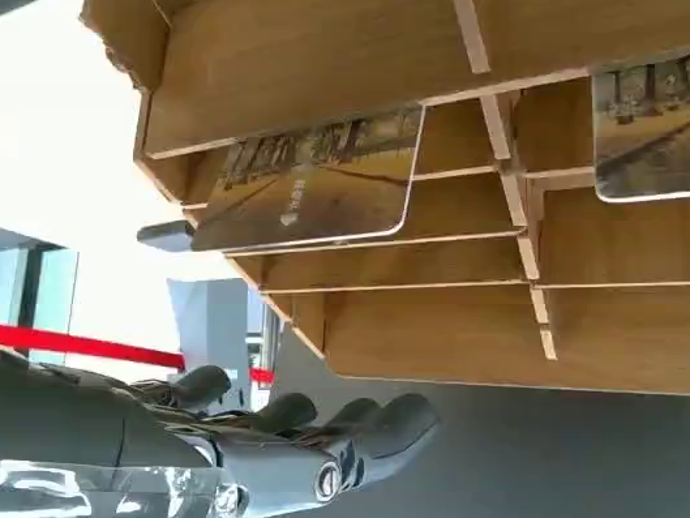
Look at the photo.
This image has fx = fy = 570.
1. How far is pixel (22, 265) from where the picture was taken?
A) 350.2 cm
B) 189.7 cm
A)
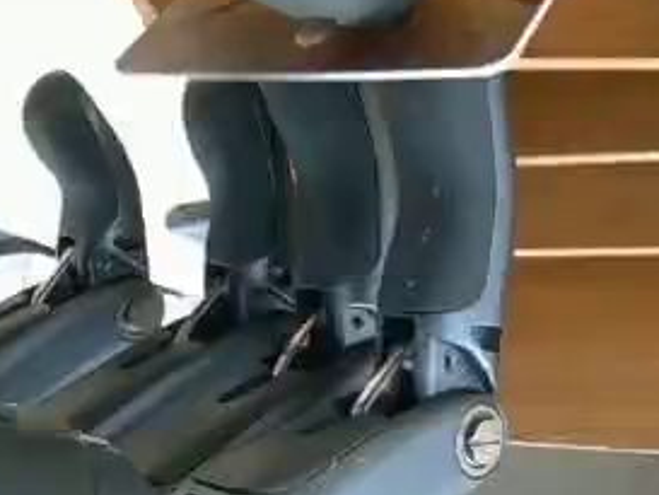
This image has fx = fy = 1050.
2. How far is pixel (570, 303) from where the picture was taken?
A) 23.6 cm
B) 44.9 cm
C) 12.5 cm
D) 6.6 cm
A)
